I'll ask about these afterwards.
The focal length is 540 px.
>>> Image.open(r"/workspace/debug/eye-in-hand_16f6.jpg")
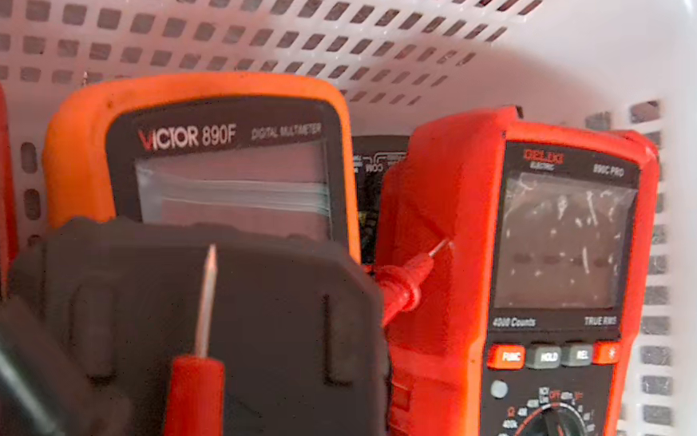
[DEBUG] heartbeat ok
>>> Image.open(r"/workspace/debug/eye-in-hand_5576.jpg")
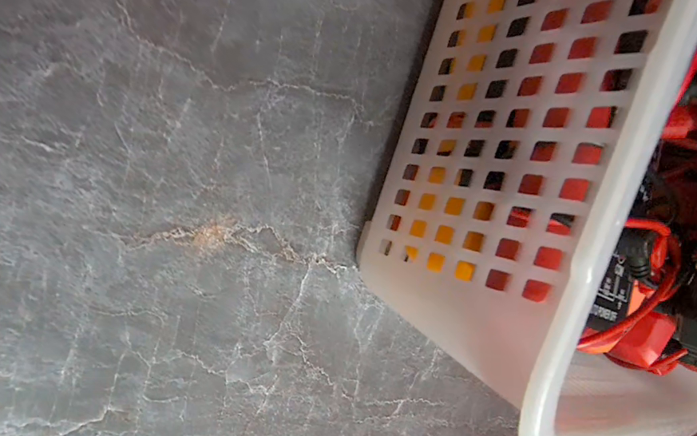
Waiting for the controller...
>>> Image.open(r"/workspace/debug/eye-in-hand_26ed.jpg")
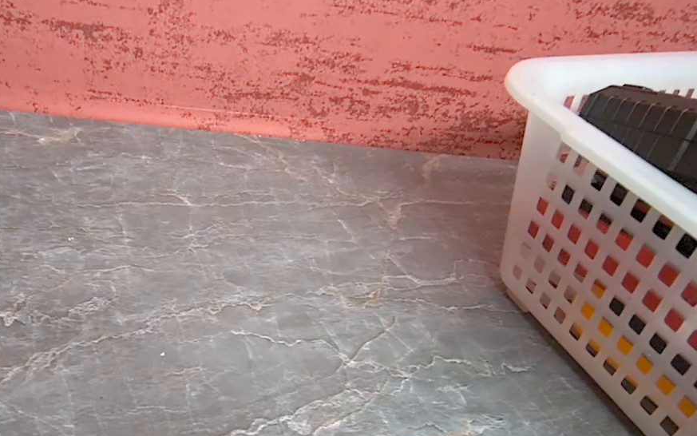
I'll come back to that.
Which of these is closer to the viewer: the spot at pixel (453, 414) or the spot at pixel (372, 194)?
the spot at pixel (453, 414)

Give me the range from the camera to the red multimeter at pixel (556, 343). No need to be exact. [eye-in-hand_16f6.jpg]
0.19 meters

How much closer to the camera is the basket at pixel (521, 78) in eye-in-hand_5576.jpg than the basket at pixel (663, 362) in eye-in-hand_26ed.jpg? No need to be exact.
0.03 meters

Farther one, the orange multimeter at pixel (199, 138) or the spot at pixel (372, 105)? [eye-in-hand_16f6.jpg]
the spot at pixel (372, 105)

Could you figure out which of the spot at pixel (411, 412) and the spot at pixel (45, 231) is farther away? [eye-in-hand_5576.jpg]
the spot at pixel (411, 412)

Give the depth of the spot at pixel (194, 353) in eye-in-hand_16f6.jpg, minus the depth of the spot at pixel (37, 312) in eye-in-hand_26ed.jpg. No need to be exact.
-0.16 meters

